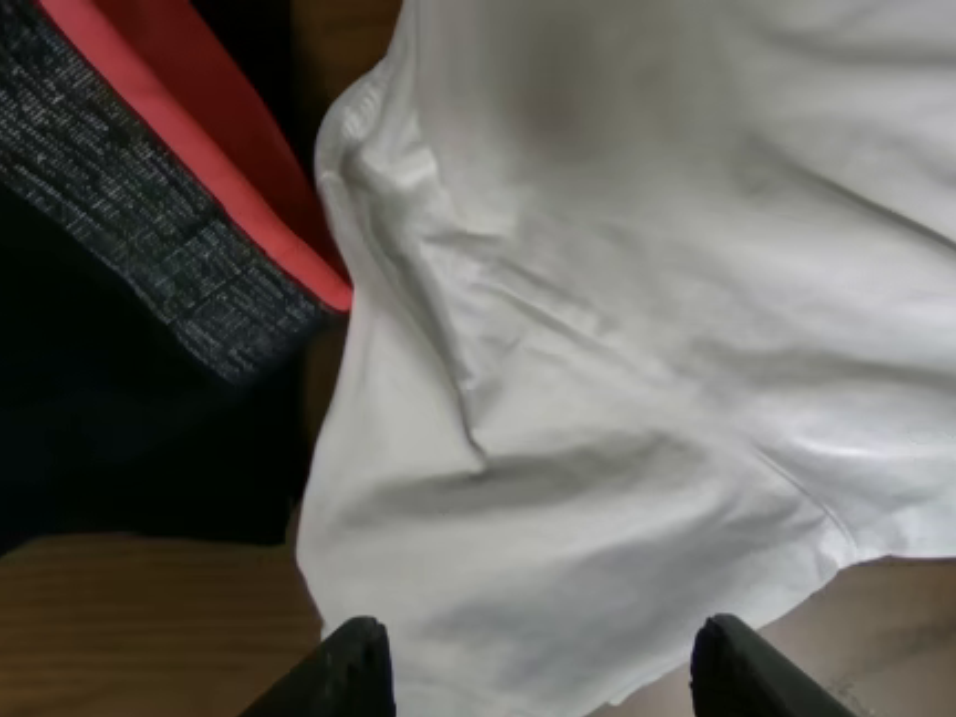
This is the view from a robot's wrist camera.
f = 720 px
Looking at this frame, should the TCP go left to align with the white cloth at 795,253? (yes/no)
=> No.
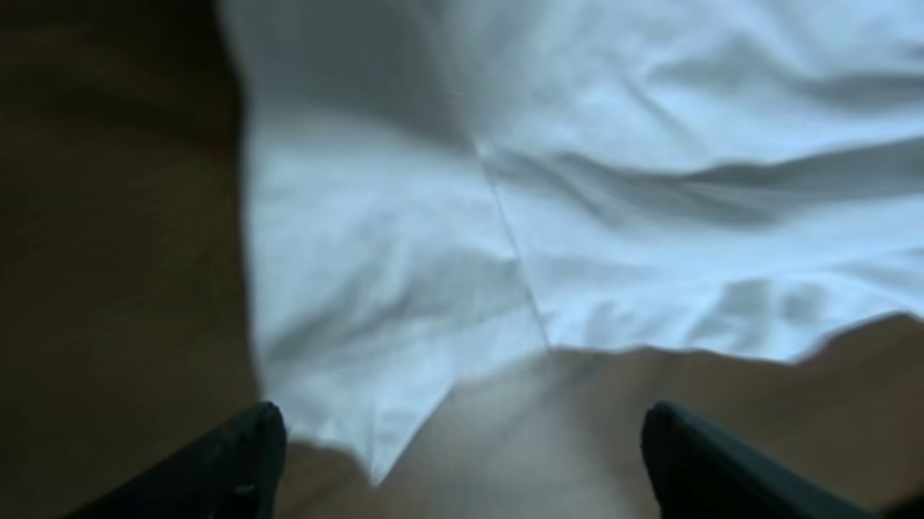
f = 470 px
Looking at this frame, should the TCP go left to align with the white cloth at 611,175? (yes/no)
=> No.
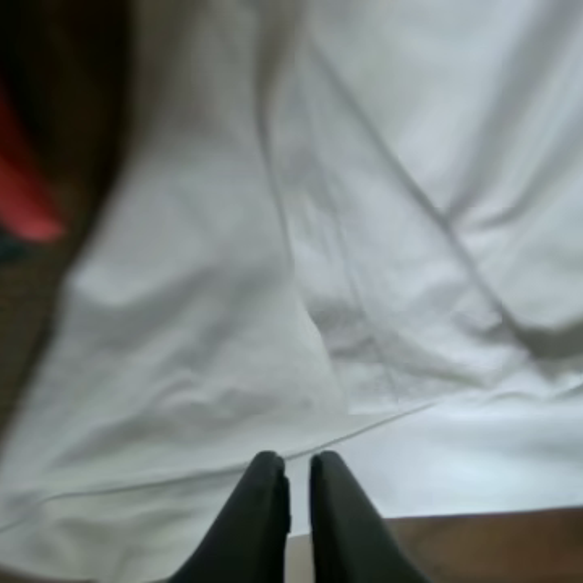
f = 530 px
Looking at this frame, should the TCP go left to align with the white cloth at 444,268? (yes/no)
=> No.
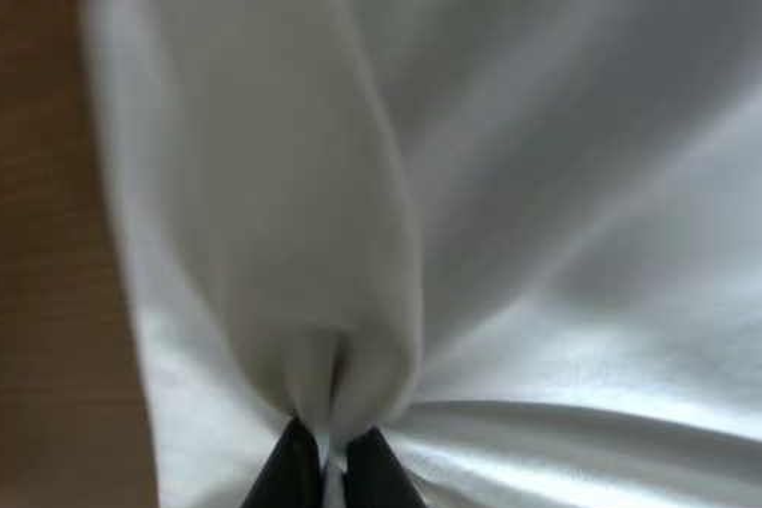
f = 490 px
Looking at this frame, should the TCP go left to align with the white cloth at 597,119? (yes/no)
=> No.
